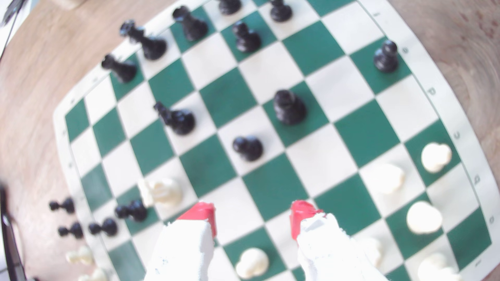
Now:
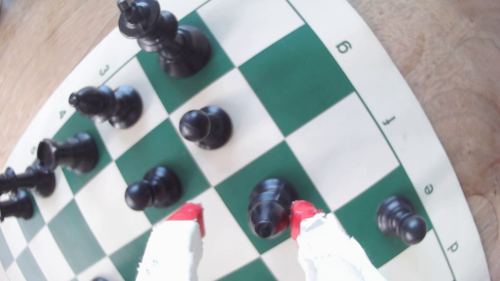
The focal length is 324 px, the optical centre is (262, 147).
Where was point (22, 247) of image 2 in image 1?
[107, 110]
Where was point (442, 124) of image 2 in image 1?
[409, 20]
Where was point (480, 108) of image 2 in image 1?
[436, 16]
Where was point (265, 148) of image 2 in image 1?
[309, 23]
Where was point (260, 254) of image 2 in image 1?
[304, 78]
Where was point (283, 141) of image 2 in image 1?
[319, 20]
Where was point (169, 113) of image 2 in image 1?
[257, 8]
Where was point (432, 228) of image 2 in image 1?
[412, 74]
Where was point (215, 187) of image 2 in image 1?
[280, 41]
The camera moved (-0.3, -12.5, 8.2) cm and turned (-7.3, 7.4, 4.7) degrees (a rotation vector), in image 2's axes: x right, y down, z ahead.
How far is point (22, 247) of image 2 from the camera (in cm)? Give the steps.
Match in image 1: (107, 110)
Lens distortion: too large to triangulate
Depth ≈ 15.1 cm
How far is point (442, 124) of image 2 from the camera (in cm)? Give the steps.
Match in image 1: (409, 20)
Lens distortion: too large to triangulate
Depth ≈ 12.6 cm
